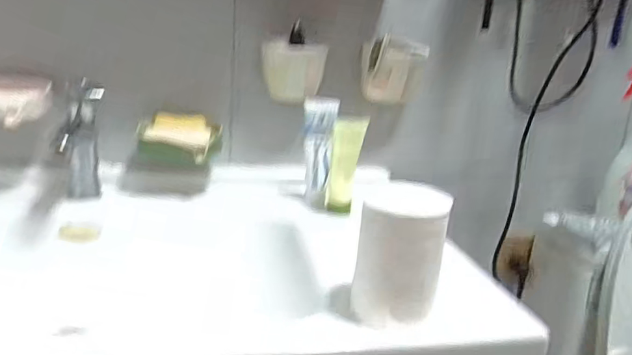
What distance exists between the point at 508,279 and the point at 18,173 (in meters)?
0.964

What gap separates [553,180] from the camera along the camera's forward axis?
1023mm

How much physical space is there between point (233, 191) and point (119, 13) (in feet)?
1.220

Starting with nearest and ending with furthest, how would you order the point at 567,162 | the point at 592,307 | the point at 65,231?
the point at 65,231
the point at 592,307
the point at 567,162

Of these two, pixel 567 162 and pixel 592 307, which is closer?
pixel 592 307

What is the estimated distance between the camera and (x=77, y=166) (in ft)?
2.508

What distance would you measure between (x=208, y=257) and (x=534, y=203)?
2.279 feet

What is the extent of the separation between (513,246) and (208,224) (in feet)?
2.222

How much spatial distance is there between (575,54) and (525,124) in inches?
5.56

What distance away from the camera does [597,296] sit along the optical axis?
0.904 m

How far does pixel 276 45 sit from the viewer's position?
2.581ft

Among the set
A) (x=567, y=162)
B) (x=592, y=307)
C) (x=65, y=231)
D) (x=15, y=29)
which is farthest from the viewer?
(x=567, y=162)

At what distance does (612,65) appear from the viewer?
0.969 metres

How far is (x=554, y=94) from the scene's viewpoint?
2.851 feet

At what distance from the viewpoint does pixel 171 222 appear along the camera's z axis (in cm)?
76.7

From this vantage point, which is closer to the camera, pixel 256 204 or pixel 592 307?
pixel 256 204

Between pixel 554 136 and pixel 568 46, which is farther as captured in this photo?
pixel 554 136

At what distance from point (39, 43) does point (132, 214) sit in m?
0.337

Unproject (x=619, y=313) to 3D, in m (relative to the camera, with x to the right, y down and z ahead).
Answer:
(0.528, 0.236, 0.865)

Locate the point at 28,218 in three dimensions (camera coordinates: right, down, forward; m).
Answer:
(-0.424, 0.061, 0.735)

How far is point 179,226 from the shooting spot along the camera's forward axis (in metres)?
0.763

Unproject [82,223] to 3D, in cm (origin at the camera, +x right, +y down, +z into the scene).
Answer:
(-34.9, 6.9, 74.3)

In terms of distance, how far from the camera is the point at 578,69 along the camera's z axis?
2.793 feet
